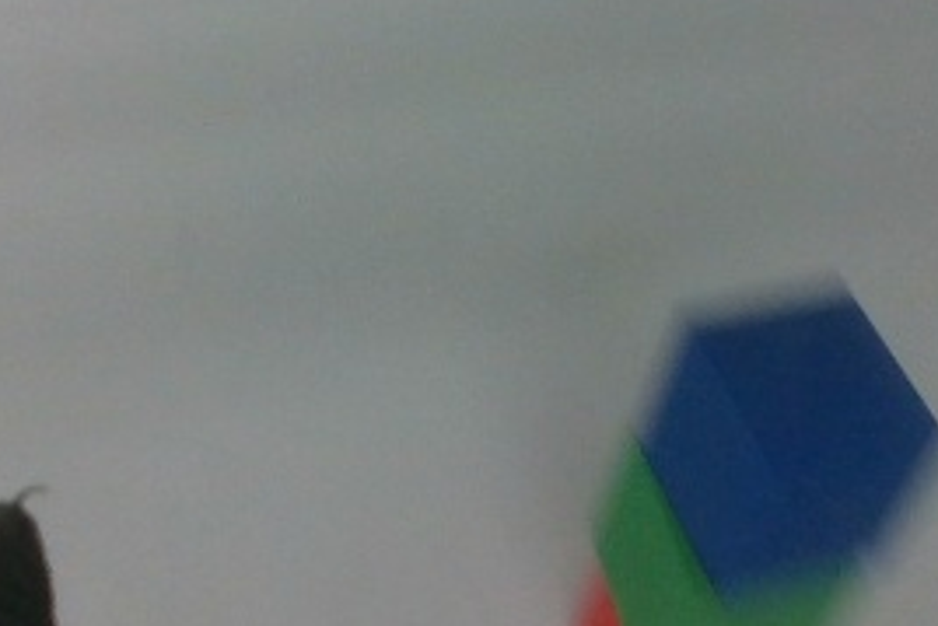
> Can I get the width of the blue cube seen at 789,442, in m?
Approx. 0.07 m
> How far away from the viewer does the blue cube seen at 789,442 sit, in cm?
Approx. 38 cm
